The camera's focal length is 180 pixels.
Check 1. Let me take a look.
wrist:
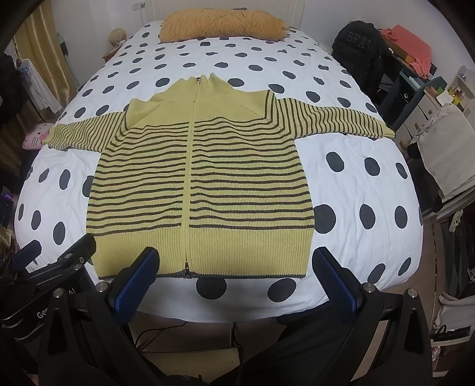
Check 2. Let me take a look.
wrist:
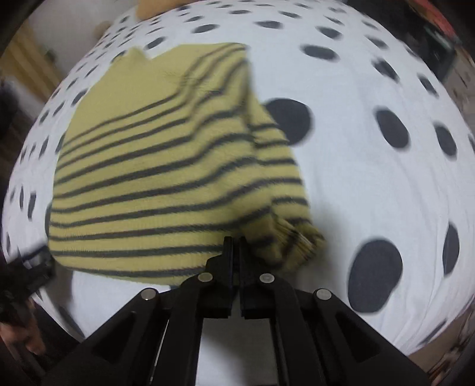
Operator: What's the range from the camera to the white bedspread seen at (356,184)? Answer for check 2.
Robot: About 13.3cm
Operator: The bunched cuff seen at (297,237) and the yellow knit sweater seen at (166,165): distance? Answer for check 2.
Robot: About 11.6cm
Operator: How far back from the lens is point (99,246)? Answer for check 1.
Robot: About 30.4cm
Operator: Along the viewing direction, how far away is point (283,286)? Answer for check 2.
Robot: About 7.2cm
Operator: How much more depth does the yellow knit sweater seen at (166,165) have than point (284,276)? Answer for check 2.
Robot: About 2.7cm
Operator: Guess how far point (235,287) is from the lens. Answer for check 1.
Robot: About 32.3cm
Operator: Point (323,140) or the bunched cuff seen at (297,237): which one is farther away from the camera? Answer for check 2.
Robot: Point (323,140)
